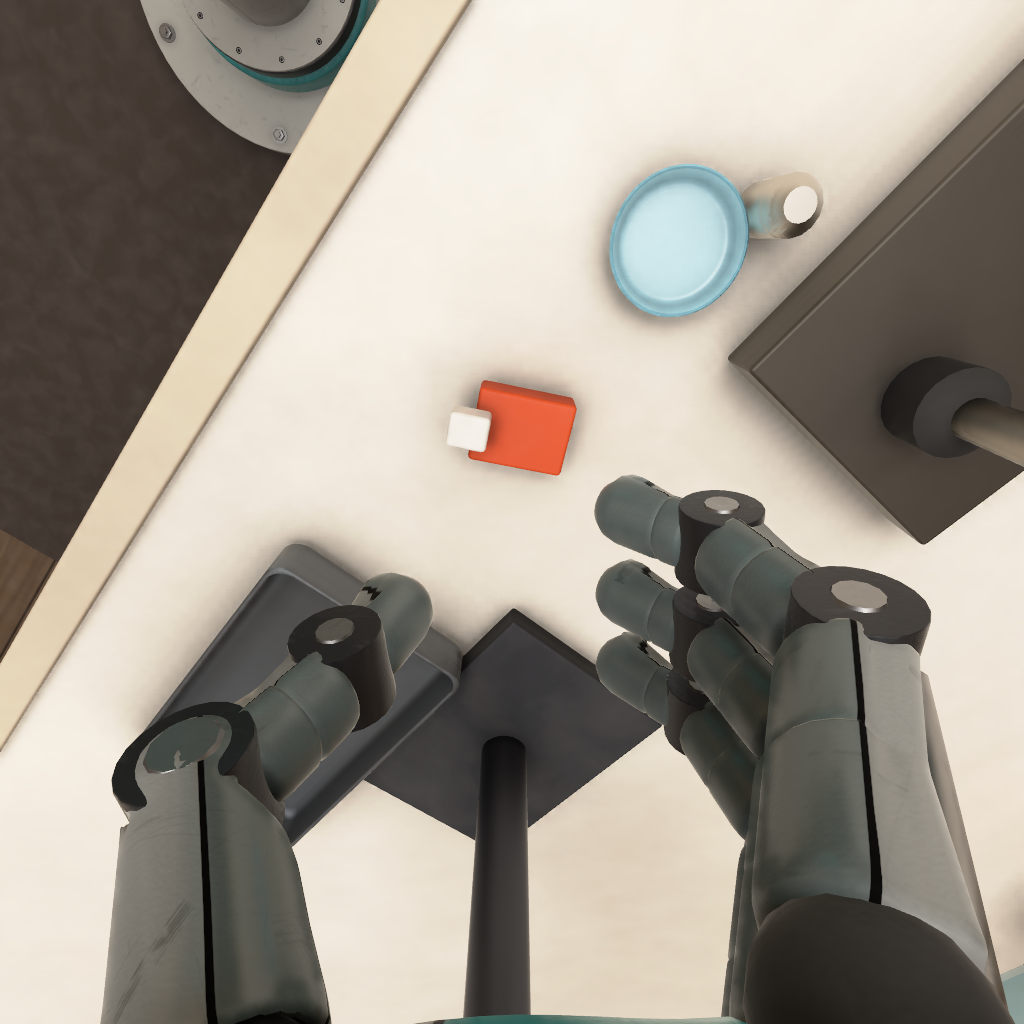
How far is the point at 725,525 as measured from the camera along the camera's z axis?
0.09 m

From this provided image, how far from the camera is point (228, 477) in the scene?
0.29m

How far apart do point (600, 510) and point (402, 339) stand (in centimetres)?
18.6

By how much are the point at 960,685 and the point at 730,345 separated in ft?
0.88

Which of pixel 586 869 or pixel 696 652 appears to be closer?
pixel 696 652

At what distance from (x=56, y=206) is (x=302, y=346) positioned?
123.6 cm

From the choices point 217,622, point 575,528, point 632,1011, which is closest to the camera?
point 575,528

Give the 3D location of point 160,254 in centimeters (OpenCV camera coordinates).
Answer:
(-69.3, -50.8, 111.8)

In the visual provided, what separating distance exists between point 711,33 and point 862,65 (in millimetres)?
60

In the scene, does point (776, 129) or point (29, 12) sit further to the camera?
point (29, 12)

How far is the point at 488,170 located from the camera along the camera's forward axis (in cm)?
23.2

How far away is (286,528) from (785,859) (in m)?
0.30

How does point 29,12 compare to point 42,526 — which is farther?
point 42,526

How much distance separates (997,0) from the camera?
0.21 metres

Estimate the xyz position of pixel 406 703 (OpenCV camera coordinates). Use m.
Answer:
(-0.066, 0.119, 0.352)

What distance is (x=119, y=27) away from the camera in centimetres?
96.5

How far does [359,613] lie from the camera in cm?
10.5

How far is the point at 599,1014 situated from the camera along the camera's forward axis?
521 millimetres

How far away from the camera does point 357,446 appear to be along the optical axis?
0.931 feet

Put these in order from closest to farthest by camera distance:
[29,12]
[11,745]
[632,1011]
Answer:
[11,745], [632,1011], [29,12]

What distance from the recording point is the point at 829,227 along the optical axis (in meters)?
0.24

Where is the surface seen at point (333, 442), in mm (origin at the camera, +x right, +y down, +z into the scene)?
(-89, -35, 283)

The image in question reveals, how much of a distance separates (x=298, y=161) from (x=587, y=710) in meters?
0.31
